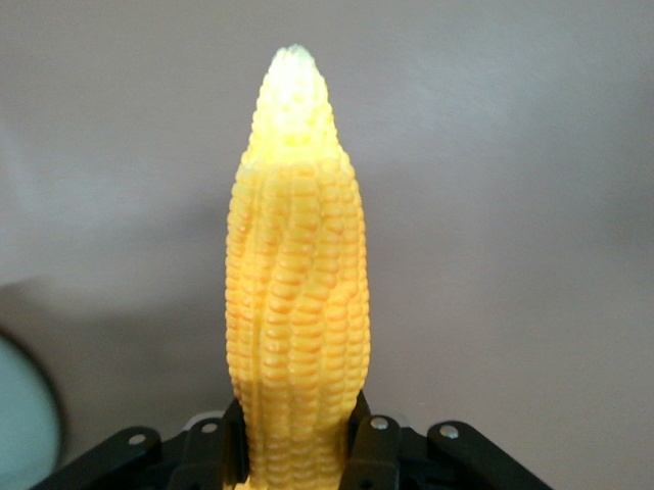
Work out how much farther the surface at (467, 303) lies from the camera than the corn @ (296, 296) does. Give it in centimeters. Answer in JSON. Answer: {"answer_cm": 24.5}
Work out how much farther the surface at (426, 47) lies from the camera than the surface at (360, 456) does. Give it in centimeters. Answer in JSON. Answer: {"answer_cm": 21.2}
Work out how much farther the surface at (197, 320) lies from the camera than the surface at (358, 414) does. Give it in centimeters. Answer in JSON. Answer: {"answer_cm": 25.9}
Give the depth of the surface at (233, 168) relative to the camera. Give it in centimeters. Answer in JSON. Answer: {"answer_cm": 34.4}
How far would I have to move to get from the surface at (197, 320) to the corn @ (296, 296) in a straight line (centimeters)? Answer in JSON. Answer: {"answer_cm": 30.4}
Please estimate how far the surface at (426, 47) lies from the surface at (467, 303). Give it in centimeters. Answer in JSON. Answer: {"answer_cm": 21.8}
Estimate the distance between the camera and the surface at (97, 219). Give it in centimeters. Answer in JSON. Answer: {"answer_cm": 36.7}
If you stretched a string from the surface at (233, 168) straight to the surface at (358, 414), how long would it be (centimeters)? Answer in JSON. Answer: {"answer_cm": 26.7}
